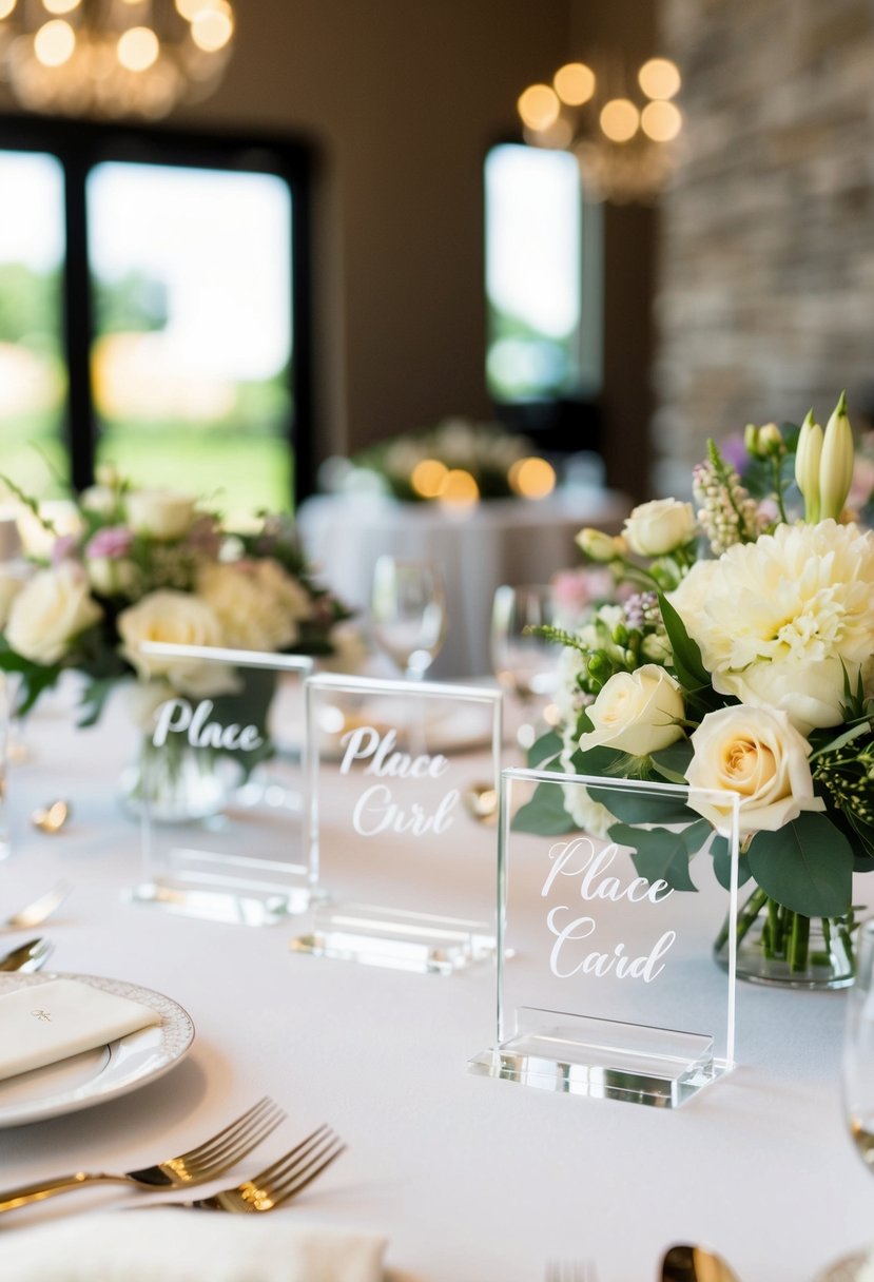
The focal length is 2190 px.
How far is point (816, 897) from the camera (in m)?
1.070
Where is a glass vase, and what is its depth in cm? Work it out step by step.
Location: (790, 947)
Endpoints: (719, 932), (854, 957)
Apparent size = √((854 − 719)² + (957 − 932)²) = 137 px
Actual size ≈ 7.3 cm
Distance = focal length × actual size ÷ apparent size = 2190 × 7.3 ÷ 137 = 116.7 cm
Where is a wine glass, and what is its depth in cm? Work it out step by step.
Location: (523, 648)
Endpoints: (519, 587), (529, 746)
Apparent size = √((529 − 519)² + (746 − 587)²) = 159 px
Actual size ≈ 11.6 cm
Distance = focal length × actual size ÷ apparent size = 2190 × 11.6 ÷ 159 = 159.8 cm
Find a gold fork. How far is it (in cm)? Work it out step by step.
Location: (275, 1177)
Endpoints: (150, 1203), (343, 1144)
Apparent size = √((343 − 150)² + (1203 − 1144)²) = 202 px
Actual size ≈ 9.0 cm
Distance = focal length × actual size ÷ apparent size = 2190 × 9.0 ÷ 202 = 97.6 cm
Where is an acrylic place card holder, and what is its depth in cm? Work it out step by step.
Location: (613, 938)
Endpoints: (605, 779), (620, 1098)
Apparent size = √((620 − 605)² + (1098 − 779)²) = 319 px
Actual size ≈ 15.9 cm
Distance = focal length × actual size ÷ apparent size = 2190 × 15.9 ÷ 319 = 109.2 cm
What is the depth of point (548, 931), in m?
1.101
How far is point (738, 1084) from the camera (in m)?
1.073
